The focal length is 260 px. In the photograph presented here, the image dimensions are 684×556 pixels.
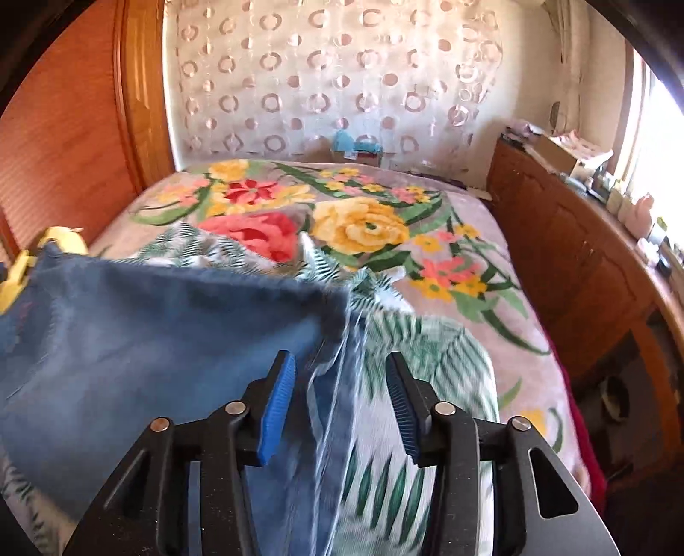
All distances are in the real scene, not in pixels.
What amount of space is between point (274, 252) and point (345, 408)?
0.559 metres

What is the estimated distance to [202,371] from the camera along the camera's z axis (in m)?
0.152

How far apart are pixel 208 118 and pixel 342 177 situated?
1.292 metres

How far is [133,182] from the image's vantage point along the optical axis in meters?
0.828

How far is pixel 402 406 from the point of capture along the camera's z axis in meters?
0.085

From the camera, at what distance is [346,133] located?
1.495 metres

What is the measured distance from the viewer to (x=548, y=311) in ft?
3.024

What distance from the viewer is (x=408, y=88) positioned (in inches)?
48.26

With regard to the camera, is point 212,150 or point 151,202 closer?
point 151,202

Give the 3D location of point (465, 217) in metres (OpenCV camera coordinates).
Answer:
(0.447, -0.262, 0.844)

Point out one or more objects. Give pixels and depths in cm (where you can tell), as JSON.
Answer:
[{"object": "wooden cabinet", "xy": [577, 265]}, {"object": "circle-patterned curtain", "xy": [321, 77], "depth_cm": 123.4}, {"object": "pants", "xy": [150, 334], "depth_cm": 16.2}]

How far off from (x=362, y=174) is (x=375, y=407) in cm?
101.8

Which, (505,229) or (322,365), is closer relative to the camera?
(322,365)

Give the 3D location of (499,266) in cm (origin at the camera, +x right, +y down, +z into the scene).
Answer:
(46.2, -7.3, 66.8)

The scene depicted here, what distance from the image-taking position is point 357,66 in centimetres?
116.7

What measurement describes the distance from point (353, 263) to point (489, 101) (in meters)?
1.561

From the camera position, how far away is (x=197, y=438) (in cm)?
6.3

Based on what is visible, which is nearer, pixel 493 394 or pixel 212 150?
pixel 493 394
